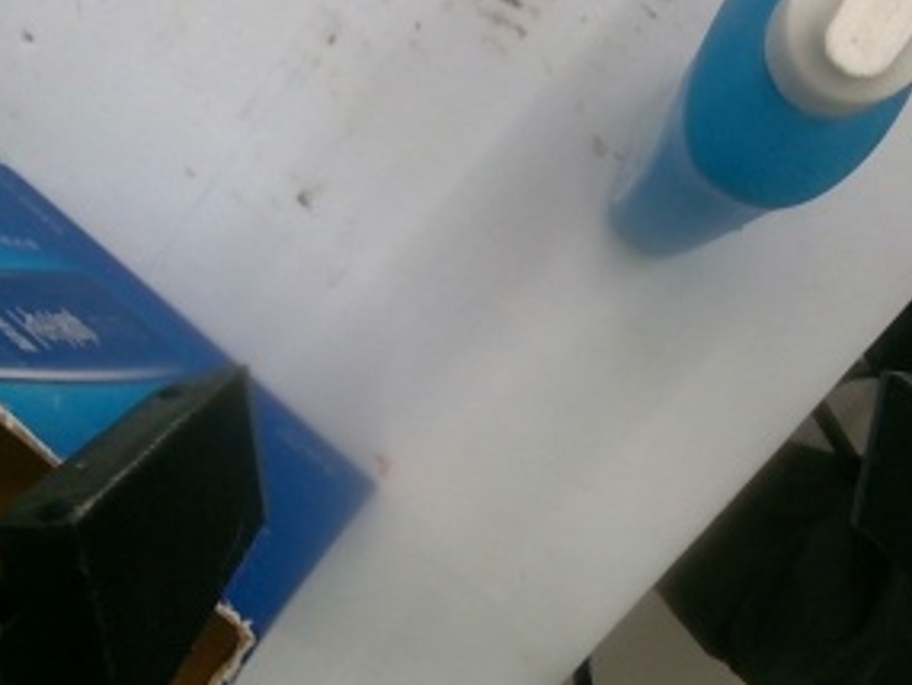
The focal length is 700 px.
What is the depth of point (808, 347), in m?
0.337
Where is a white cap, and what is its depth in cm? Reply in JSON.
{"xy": [849, 43], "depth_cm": 13.7}
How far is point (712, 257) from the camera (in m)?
0.334
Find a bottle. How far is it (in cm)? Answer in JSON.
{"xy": [811, 59], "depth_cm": 14.4}
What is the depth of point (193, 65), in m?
0.333
